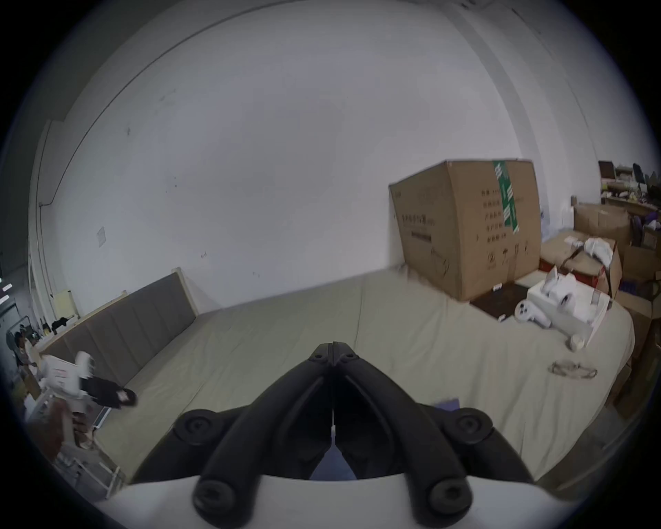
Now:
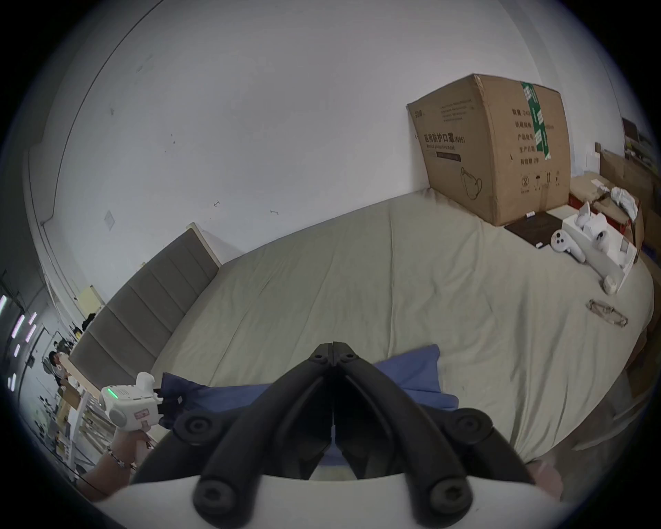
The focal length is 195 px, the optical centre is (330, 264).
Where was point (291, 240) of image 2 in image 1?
[268, 303]
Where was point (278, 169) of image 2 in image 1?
[265, 234]
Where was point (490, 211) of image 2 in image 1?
[456, 288]
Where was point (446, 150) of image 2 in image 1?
[419, 231]
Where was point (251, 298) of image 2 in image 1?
[223, 354]
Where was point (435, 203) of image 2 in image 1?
[407, 280]
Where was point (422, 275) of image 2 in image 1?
[383, 351]
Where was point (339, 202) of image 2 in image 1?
[318, 273]
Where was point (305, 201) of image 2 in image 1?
[286, 268]
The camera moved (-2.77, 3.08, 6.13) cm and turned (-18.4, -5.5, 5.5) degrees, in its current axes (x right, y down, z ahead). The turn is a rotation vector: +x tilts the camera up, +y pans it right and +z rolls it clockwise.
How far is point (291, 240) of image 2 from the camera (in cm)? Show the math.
In image 1: (268, 303)
Lens distortion: small
Without the rotation = (268, 303) rotated by (18.4, 5.5, -5.5) degrees = (290, 244)
Shift in y = 244 - 240 = 4 px, too small to triangulate
Depth by eye ≈ 106.5 cm
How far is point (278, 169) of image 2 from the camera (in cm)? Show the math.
In image 1: (265, 234)
Lens distortion: too large to triangulate
Depth by eye ≈ 98.7 cm
